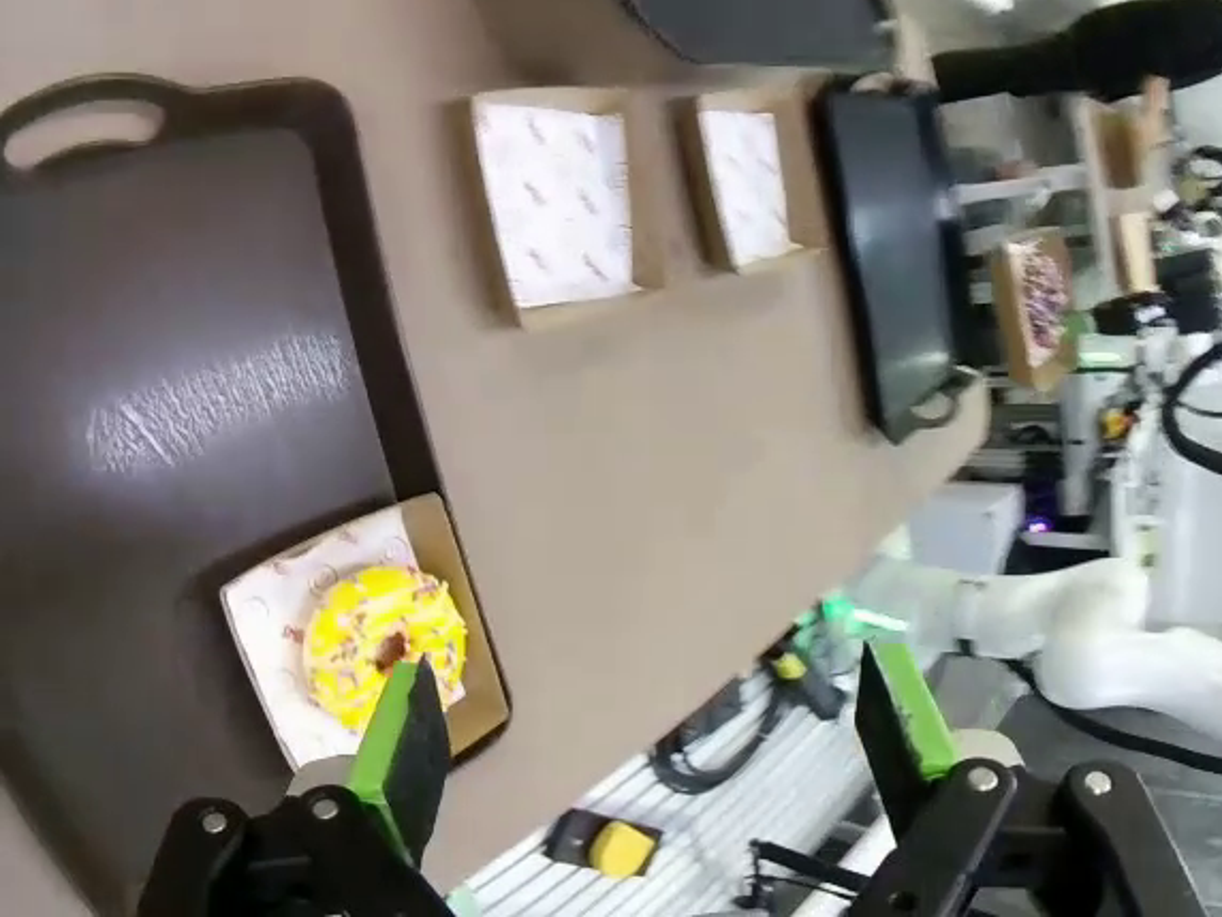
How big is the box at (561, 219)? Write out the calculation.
Physical span ~ 15.3 cm
Edges: (544, 89), (575, 318)
Span in the image = sqrt((575 - 544)**2 + (318 - 89)**2) = 231 px
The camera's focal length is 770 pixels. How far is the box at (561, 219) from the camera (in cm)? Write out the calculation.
Depth = focal length * physical span / span in the image = 770 * 15.3 / 231 = 51.0 cm
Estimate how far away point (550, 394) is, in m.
0.50
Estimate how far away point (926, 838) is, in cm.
8.1
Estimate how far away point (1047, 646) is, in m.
0.84
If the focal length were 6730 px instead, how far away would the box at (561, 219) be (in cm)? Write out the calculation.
Depth = focal length * physical span / span in the image = 6730 * 15.3 / 231 = 445.8 cm
